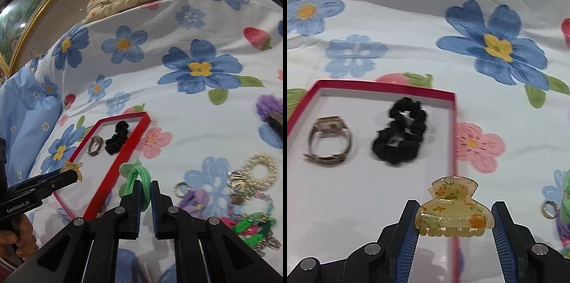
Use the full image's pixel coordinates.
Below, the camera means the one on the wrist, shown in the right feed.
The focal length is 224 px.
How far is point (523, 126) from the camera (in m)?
0.338
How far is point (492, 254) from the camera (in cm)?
20.2
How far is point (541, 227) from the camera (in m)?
0.236
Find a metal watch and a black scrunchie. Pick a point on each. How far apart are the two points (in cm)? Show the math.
Metal watch: at (329, 144), depth ≈ 23.9 cm
Black scrunchie: at (400, 136), depth ≈ 25.7 cm
Offset in the image plane ≈ 8.8 cm
Depth offset = 25.7 − 23.9 = 1.8 cm
Distance = √(offset in the image plane² + depth offset²) = √(8.8² + 1.8²) = 9.0 cm
